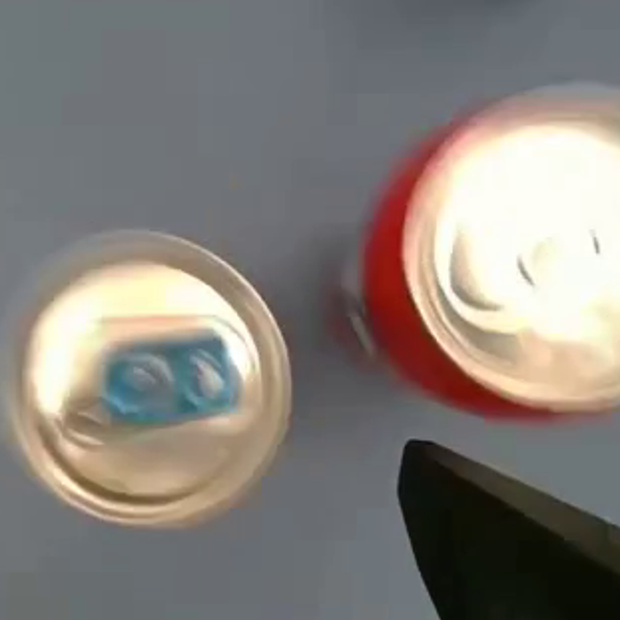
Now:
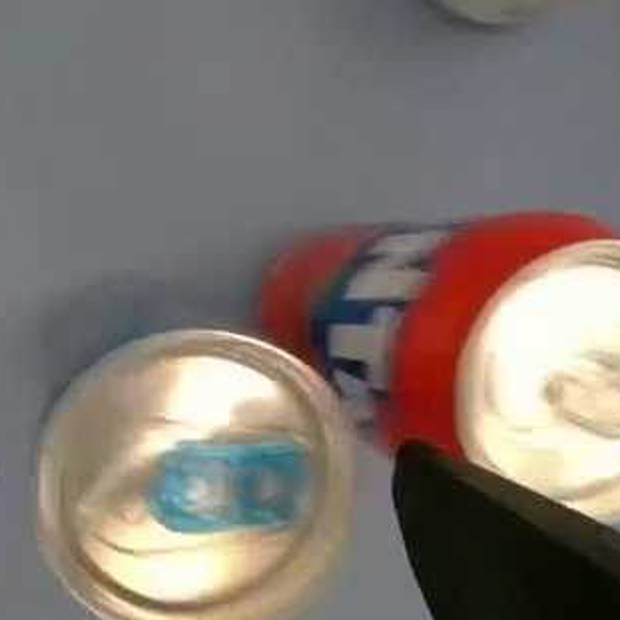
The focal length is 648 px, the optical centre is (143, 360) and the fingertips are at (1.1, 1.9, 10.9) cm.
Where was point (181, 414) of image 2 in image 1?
[123, 311]
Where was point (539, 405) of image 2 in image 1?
[521, 284]
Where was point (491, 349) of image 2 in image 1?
[452, 230]
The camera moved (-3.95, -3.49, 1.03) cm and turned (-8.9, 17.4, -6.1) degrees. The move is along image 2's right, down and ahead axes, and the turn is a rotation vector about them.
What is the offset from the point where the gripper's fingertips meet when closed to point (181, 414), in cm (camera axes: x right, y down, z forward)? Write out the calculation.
Match in image 1: (123, 311)
Lens distortion: small
Corrected for the turn = (123, 311) rotated by (8.9, -17.4, 6.1) degrees = (-74, 188)
Disparity in x = -74 - 181 = -255 px
Pixels from centre = -74 - 143 = -217 px
Depth = (focal length × move right - pixels from centre × move ahead) / disparity = (648 × (-3.95) - (-217) × 1.03) / (-255) = (-2559.6 - (-223.51)) / (-255) = -2336.09 / (-255) = 9.2 cm
Right of the camera = (x - centre x) × depth / focal length = (181 - 143) × 9.2 / 648 = 0.5 cm
Down from the camera = (y - centre y) × depth / focal length = (414 - 360) × 9.2 / 648 = 0.8 cm
Offset = (right, down, depth) - fingertips = (0.5, 0.8, 9.2) - (1.1, 1.9, 10.9) = (-0.6, -1.1, -1.7) cm
Is that point where the fingertips would close? maybe
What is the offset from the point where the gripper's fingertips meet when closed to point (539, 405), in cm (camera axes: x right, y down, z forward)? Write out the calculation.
Match in image 1: (521, 284)
Lens distortion: small
Corrected for the turn = (521, 284) rotated by (8.9, -17.4, 6.1) degrees = (307, 222)
Disparity in x = 307 - 539 = -232 px
Pixels from centre = 307 - 143 = 164 px
Depth = (focal length × move right - pixels from centre × move ahead) / disparity = (648 × (-3.95) - 164 × 1.03) / (-232) = (-2559.6 - 168.92) / (-232) = -2728.52 / (-232) = 11.8 cm
Right of the camera = (x - centre x) × depth / focal length = (539 - 143) × 11.8 / 648 = 7.2 cm
Down from the camera = (y - centre y) × depth / focal length = (405 - 360) × 11.8 / 648 = 0.8 cm
Offset = (right, down, depth) - fingertips = (7.2, 0.8, 11.8) - (1.1, 1.9, 10.9) = (6.1, -1.1, 0.9) cm
Is that point where the fingertips would close? no
